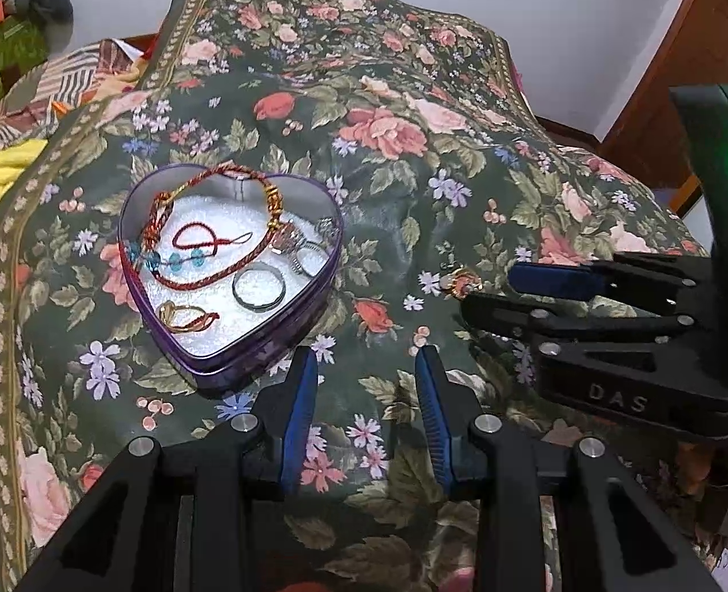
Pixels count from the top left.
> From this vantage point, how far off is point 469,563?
10.7 cm or so.
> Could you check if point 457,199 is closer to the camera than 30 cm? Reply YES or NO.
YES
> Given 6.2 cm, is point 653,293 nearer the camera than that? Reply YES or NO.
NO
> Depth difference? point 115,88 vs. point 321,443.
Roughly 21.2 cm.
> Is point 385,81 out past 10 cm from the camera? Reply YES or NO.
YES
